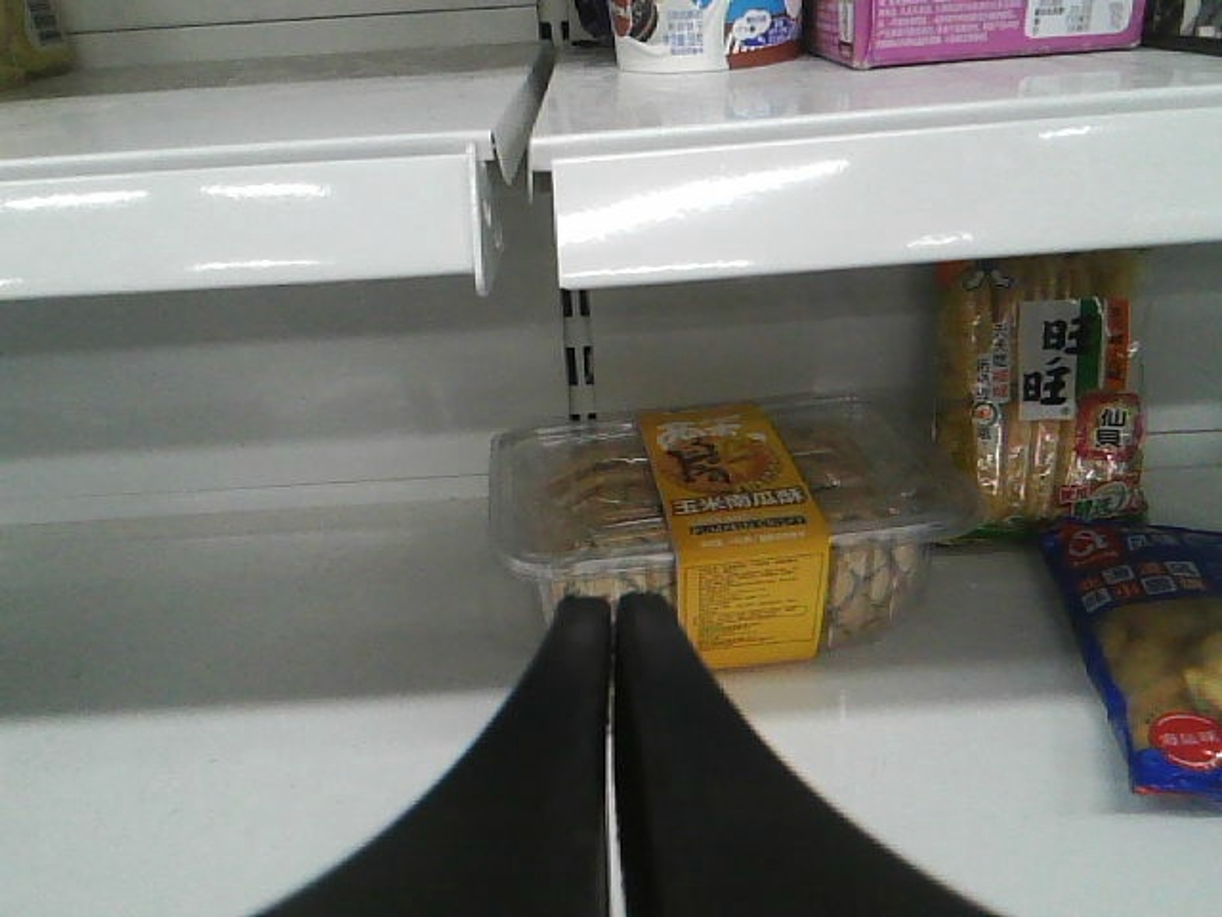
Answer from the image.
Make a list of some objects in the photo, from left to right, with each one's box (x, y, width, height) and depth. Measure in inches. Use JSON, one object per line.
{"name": "yellow snack bag", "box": [0, 0, 73, 76], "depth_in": 19.1}
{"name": "clear plastic cookie container", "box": [489, 395, 491, 253], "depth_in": 18.8}
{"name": "rice cracker package", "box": [938, 252, 208, 281], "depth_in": 21.7}
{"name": "blue snack bag", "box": [1041, 522, 181, 280], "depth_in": 18.3}

